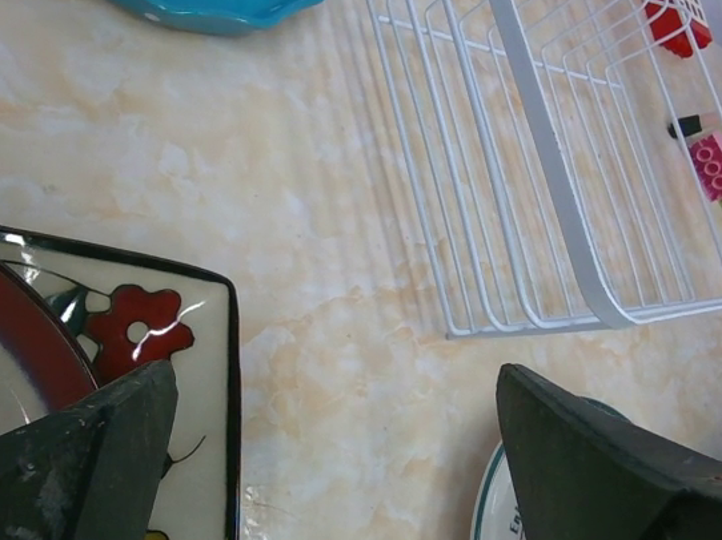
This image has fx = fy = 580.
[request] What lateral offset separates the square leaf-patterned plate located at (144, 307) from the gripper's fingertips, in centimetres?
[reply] 7.3 centimetres to the left
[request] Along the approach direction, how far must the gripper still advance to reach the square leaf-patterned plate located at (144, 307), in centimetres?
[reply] roughly 6.2 centimetres
